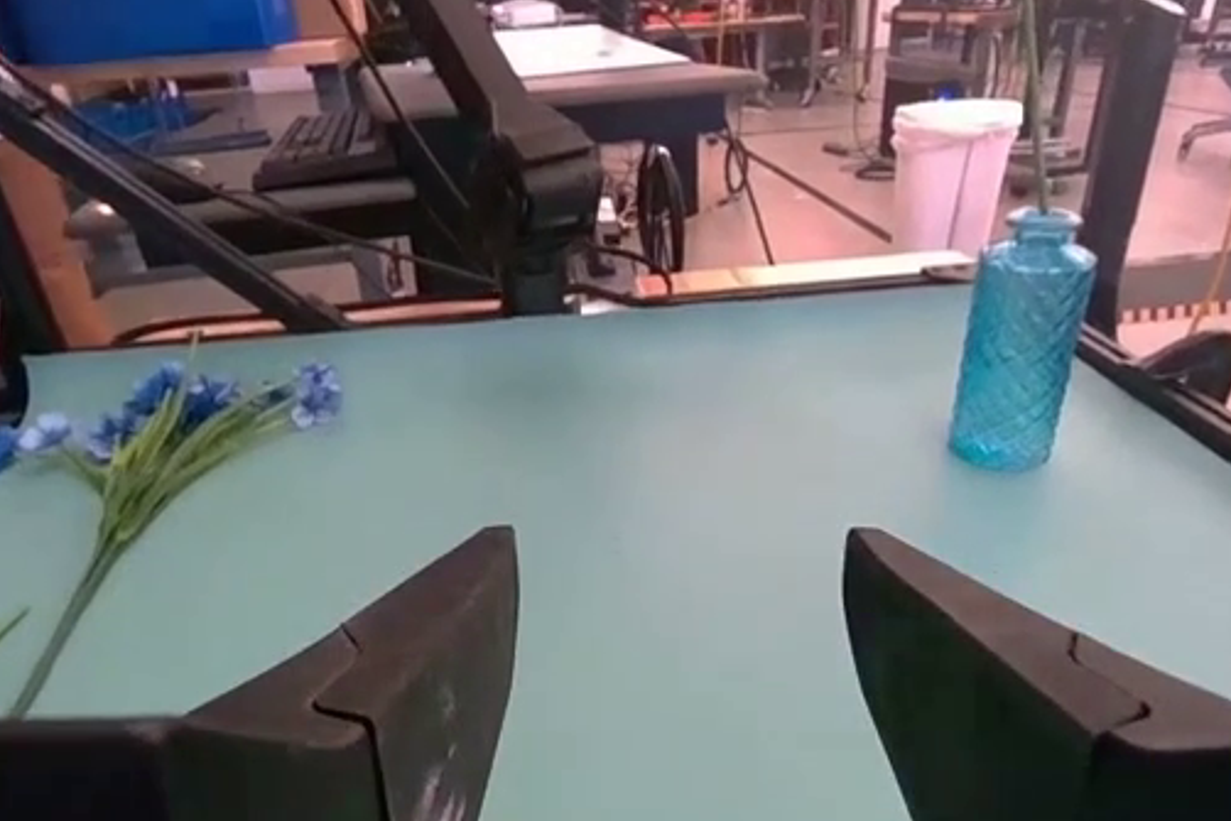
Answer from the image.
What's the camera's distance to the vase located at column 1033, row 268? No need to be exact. 39 cm
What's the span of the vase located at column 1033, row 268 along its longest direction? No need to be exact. 13 cm
